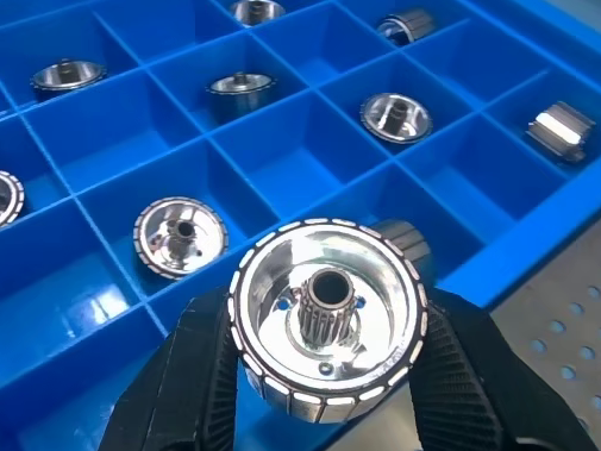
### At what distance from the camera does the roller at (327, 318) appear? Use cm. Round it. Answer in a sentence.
The distance from the camera to the roller at (327, 318) comes out to 8 cm.

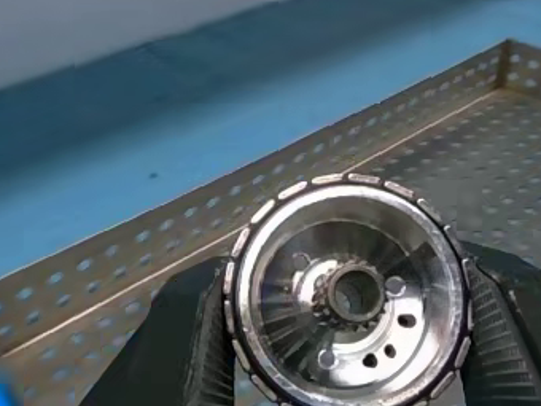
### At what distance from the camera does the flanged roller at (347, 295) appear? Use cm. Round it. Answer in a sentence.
The distance from the camera to the flanged roller at (347, 295) comes out to 9 cm.

